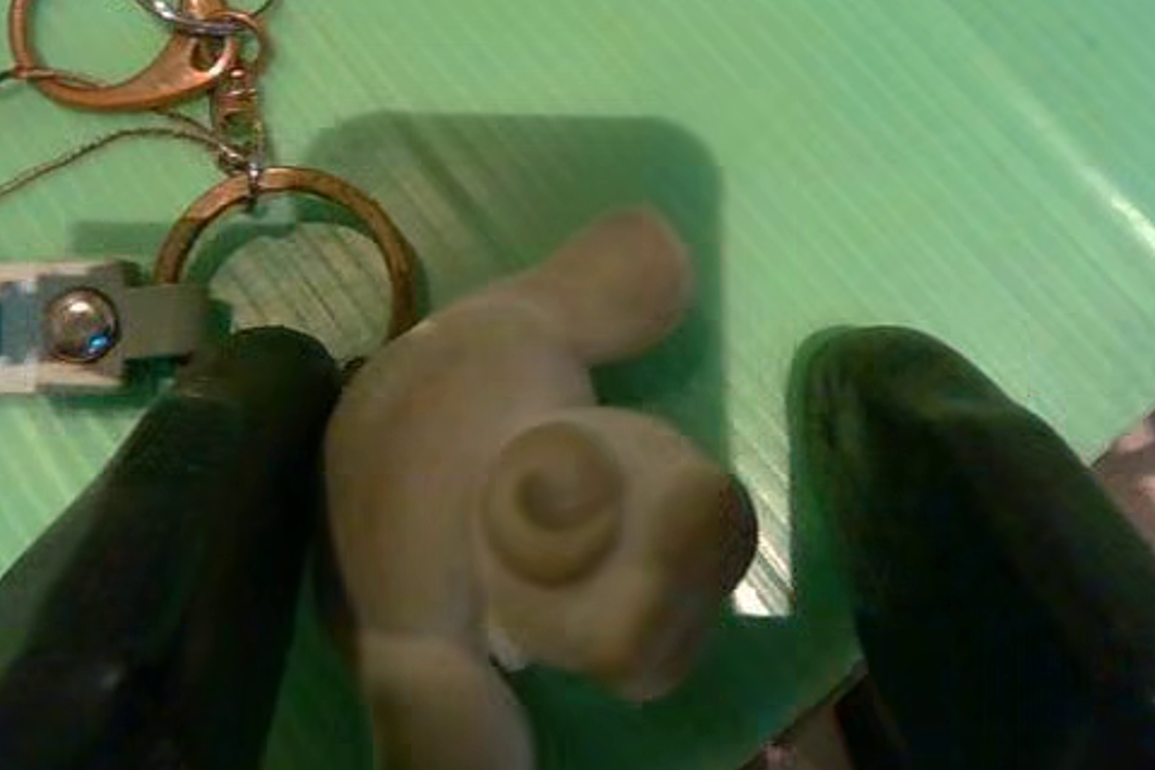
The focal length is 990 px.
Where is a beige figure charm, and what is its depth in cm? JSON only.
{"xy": [518, 523], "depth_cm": 7.9}
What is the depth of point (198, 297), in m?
0.11
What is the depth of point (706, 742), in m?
0.10
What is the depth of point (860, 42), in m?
0.12
